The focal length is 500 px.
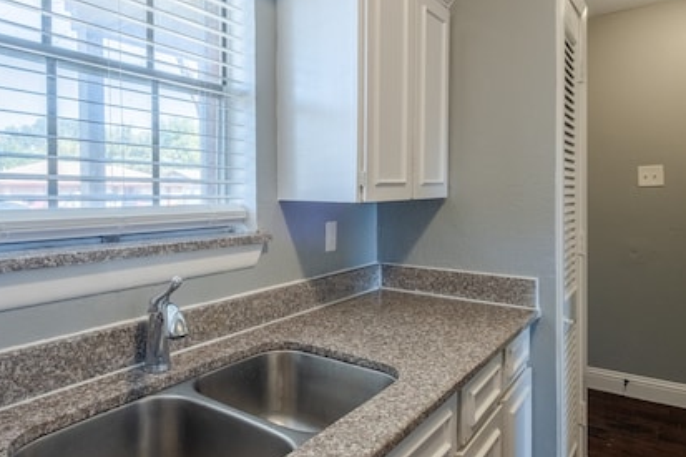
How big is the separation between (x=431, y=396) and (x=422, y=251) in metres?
1.07

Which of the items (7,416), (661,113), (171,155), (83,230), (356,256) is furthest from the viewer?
(661,113)

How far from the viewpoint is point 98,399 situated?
39.4 inches

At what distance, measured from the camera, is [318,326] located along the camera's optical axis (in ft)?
5.21

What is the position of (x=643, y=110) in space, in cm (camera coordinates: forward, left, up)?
(325, -180, 72)

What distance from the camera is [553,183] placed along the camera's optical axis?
186 centimetres

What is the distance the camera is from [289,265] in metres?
1.71

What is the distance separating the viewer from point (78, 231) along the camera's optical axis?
111cm

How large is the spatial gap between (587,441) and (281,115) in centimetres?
210

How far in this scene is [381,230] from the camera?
2.22 metres

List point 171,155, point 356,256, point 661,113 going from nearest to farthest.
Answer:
point 171,155 < point 356,256 < point 661,113

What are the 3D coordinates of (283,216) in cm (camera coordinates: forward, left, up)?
(168, 21, 4)

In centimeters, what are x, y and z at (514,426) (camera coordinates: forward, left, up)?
(175, -55, -64)

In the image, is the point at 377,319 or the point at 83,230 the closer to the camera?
the point at 83,230

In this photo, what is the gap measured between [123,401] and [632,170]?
325cm

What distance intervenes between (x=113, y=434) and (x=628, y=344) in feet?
10.7

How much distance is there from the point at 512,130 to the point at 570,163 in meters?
0.30

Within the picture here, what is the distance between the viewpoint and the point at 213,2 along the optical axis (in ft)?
4.65

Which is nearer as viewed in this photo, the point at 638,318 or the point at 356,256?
the point at 356,256

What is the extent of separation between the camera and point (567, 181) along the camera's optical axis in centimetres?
201

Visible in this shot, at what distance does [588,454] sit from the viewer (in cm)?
264

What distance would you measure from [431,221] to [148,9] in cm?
134

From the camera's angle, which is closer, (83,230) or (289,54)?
(83,230)
